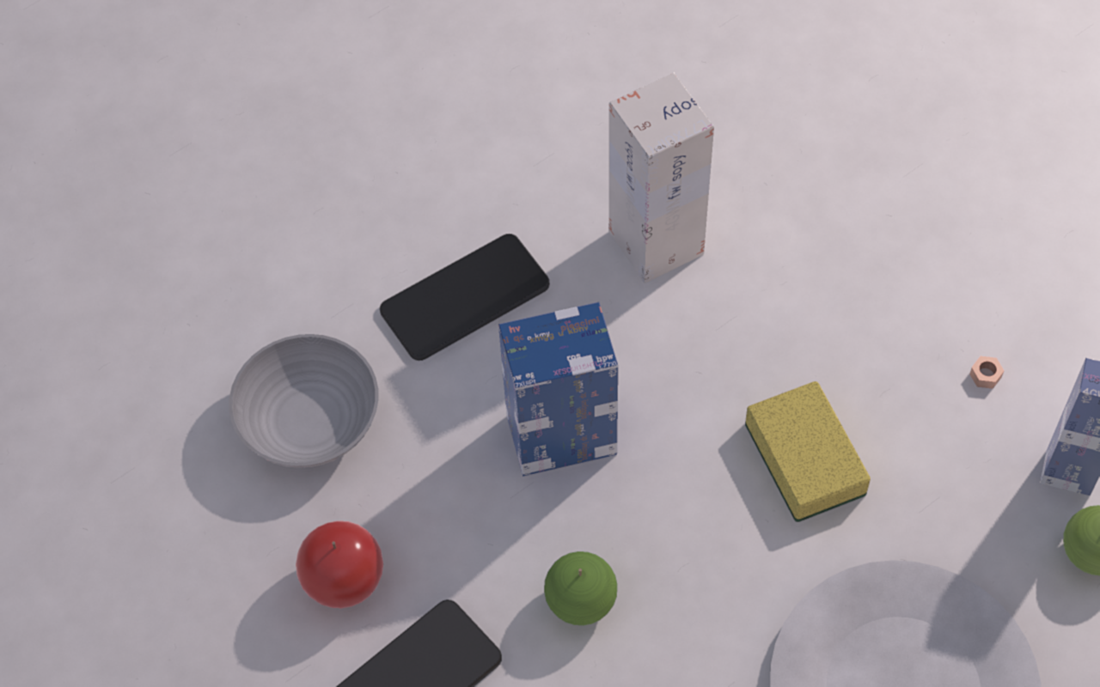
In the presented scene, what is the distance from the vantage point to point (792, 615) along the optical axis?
5.600 ft

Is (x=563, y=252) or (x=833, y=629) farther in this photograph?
(x=563, y=252)

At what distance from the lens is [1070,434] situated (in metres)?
1.692

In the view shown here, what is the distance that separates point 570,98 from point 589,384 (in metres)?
0.437

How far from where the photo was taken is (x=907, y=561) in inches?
68.09

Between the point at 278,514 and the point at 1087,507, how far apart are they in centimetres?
71.4

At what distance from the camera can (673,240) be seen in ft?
6.091

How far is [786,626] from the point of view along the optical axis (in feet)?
5.583

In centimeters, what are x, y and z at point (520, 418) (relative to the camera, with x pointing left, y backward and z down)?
(2.5, -170.0, 6.4)

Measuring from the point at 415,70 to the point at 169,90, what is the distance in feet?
0.826

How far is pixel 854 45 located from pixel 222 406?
743 mm

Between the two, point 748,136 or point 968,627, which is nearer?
point 968,627

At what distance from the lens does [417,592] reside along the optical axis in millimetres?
1742

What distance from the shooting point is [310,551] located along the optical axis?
1.693m

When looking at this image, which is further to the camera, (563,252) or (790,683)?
(563,252)

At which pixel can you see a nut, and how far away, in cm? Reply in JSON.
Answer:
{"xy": [988, 365], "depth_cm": 183.5}

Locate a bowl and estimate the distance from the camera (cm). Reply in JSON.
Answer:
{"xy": [303, 400], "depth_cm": 183.6}

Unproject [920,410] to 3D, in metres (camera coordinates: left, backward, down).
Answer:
(-0.341, -1.820, 0.062)

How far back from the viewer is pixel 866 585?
172.2 centimetres
